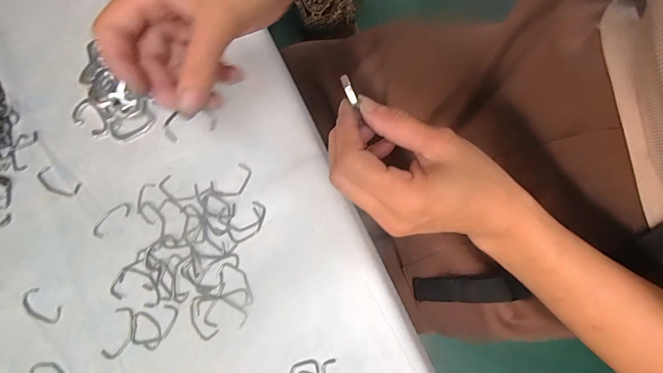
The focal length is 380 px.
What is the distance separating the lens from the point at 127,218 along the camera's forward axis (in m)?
0.324

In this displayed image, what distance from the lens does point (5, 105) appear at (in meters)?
0.344

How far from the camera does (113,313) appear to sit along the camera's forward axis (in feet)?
1.009

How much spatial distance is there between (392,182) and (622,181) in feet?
0.661

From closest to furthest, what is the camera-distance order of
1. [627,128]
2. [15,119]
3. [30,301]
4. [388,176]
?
[388,176] → [627,128] → [30,301] → [15,119]

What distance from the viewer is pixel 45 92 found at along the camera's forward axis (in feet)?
1.147

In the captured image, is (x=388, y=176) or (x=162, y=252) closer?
(x=388, y=176)

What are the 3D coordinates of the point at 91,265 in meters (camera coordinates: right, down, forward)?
(-0.201, 0.067, 0.315)

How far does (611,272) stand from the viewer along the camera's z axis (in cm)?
23.0

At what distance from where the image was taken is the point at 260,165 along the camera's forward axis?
1.093 feet

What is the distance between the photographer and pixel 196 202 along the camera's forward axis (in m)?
0.328

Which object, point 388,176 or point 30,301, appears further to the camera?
point 30,301

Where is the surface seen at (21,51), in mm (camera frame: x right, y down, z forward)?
(-295, -129, 357)

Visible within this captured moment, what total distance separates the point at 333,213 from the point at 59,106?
27.1 cm

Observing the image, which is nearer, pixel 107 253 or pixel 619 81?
pixel 619 81

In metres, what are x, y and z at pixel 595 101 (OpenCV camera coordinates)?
(0.207, -0.067, 0.295)

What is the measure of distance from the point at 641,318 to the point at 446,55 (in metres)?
0.323

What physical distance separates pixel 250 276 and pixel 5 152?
0.250 m

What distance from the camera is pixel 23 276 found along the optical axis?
1.033 feet

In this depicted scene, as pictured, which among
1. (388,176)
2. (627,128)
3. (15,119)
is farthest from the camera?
(15,119)

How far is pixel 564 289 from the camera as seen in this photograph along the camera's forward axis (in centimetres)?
23.0

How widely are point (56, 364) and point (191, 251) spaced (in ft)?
0.444

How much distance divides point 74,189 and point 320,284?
0.760ft
